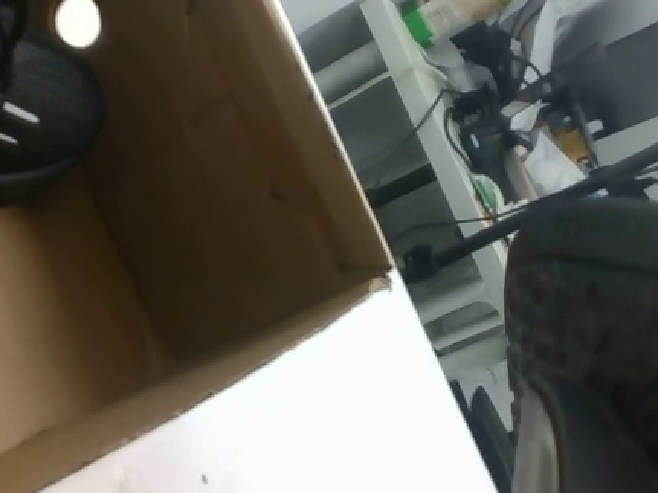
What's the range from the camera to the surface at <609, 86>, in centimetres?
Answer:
223.9
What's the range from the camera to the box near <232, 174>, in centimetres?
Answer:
42.7
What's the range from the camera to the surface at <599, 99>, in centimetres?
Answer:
228.6
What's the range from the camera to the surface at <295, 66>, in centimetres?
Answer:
41.1
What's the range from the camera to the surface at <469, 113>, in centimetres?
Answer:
159.5
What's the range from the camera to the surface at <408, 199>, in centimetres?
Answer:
169.5
